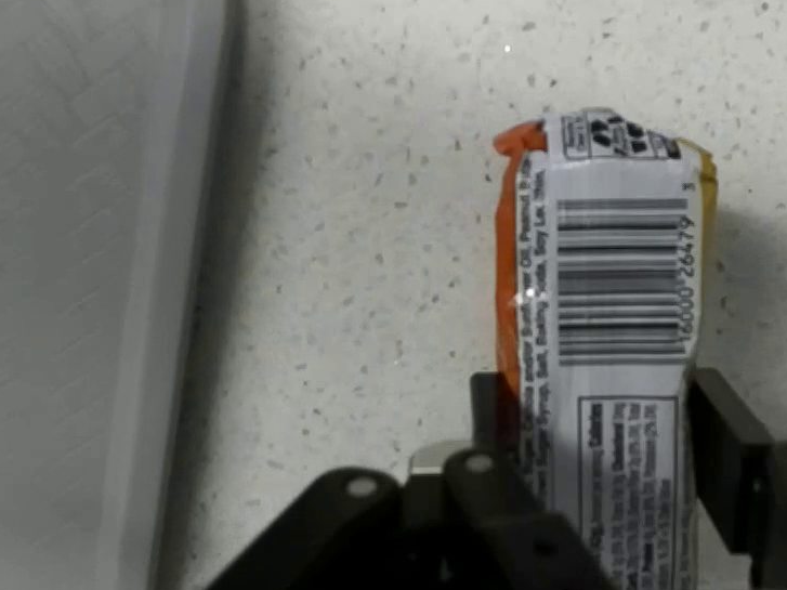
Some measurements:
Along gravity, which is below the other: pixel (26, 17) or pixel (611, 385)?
pixel (26, 17)
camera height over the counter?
approx. 8.5 in
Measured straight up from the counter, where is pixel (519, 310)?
approx. 2.5 in
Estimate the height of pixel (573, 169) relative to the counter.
approx. 2.5 in
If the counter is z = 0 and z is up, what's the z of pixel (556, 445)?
approx. 2.7 in
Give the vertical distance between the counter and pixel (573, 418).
approx. 2.7 in
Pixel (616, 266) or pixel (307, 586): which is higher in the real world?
pixel (307, 586)
